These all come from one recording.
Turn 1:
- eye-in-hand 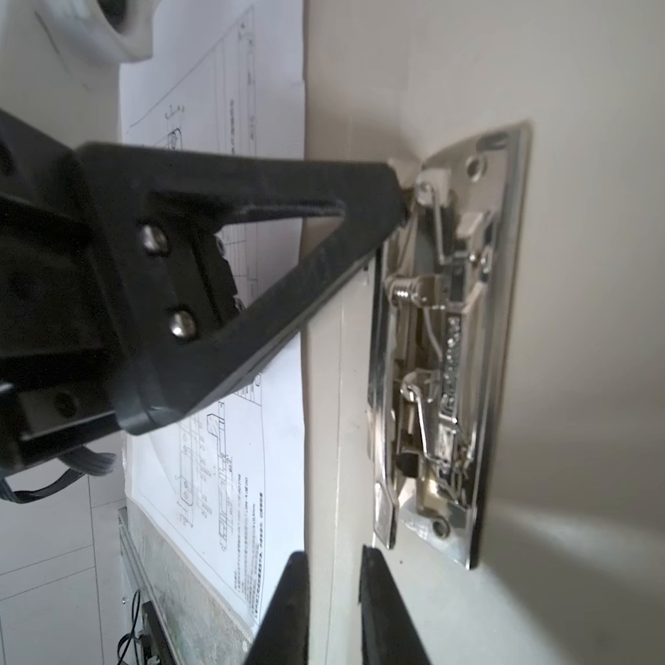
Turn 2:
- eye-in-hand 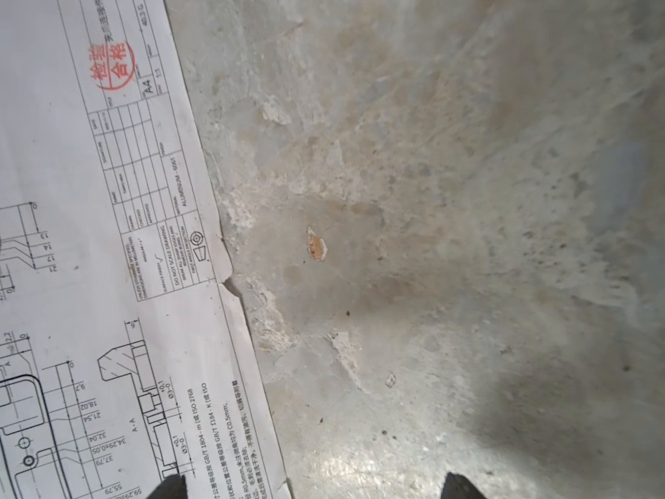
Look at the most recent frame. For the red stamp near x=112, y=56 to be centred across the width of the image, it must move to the right.
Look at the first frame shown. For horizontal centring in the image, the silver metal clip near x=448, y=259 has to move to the left.
